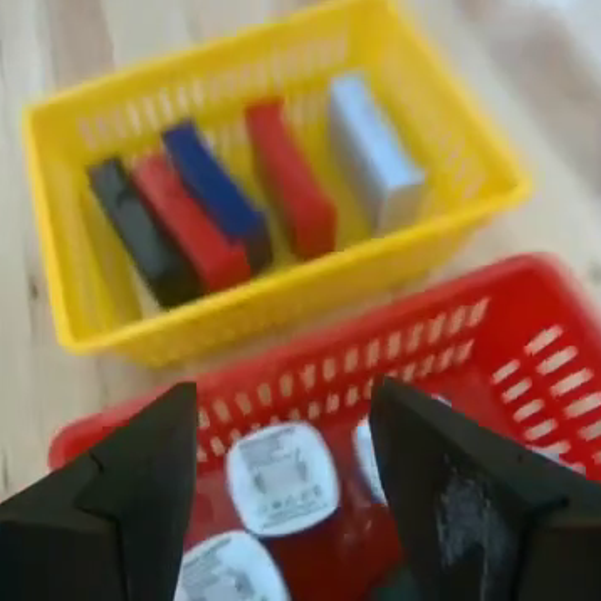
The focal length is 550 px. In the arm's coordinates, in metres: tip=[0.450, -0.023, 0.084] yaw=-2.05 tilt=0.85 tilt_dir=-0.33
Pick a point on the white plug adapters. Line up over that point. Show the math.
White plug adapters: at (274, 477)
Where the gripper would land: (309, 459)
Gap right in the picture ~ -0.010 m
Gap up in the picture ~ -0.005 m
Picture right, in the arm's axes = (cos(yaw), sin(yaw)) = (cos(-2.05), sin(-2.05)) = (-0.461, -0.887)
Picture up, in the arm's axes = (-sin(yaw), cos(yaw)) = (0.887, -0.461)
Move = gap right * picture right + gap up * picture up = -0.010 * (-0.461, -0.887) + (-0.005) * (0.887, -0.461) = (0.000, 0.011) m
Target = tip + move = (0.450, -0.023) + (0.000, 0.011) = (0.450, -0.012) m
Length of the move = sqrt(0.000**2 + 0.011**2) = 0.011 m
Lined up already (within 0.02 m)? 0.011 < 0.02, so yes
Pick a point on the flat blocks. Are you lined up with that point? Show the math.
Flat blocks: at (215, 182)
Where the gripper would land: (309, 459)
Gap right in the picture ~ -0.029 m
Gap up in the picture ~ 0.106 m
Picture right, in the arm's axes = (cos(yaw), sin(yaw)) = (cos(-2.05), sin(-2.05)) = (-0.461, -0.887)
Picture up, in the arm's axes = (-sin(yaw), cos(yaw)) = (0.887, -0.461)
Move = gap right * picture right + gap up * picture up = -0.029 * (-0.461, -0.887) + 0.106 * (0.887, -0.461) = (0.107, -0.023) m
Target = tip + move = (0.450, -0.023) + (0.107, -0.023) = (0.557, -0.046) m
Length of the move = sqrt(0.107**2 + (-0.023)**2) = 0.109 m
Lined up (within 0.02 m)? 0.109 >= 0.02, so no
